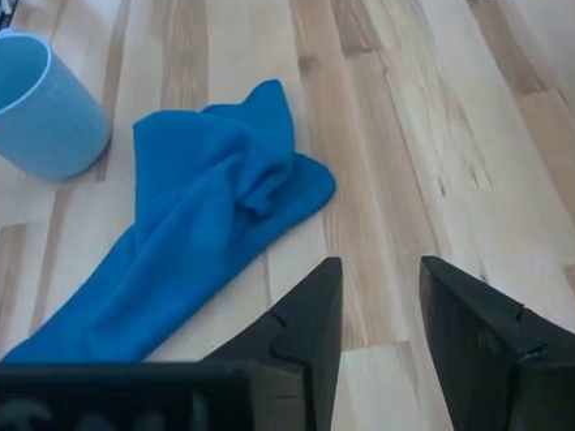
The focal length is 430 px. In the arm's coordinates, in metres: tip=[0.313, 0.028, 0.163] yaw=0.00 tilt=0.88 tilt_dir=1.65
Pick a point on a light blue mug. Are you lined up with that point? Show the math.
Light blue mug: pixel (13, 111)
Spot straight below the gripper: (384, 369)
Error right in the image ≈ -0.245 m
Error up in the image ≈ 0.157 m
Image right, in the arm's axes = (cos(yaw), sin(yaw)) = (cos(0.00), sin(0.00)) = (1.000, 0.000)
Image up, in the arm's axes = (-sin(yaw), cos(yaw)) = (0.000, 1.000)
Move = error right × image right + error up × image up = -0.245 × (1.000, 0.000) + 0.157 × (0.000, 1.000) = (-0.245, 0.157) m
Goal = tip + move = (0.313, 0.028) + (-0.245, 0.157) = (0.068, 0.185) m
Length of the move = √((-0.245)² + 0.157²) = 0.291 m
Lined up (within 0.02 m)? 0.291 ≥ 0.02, so no
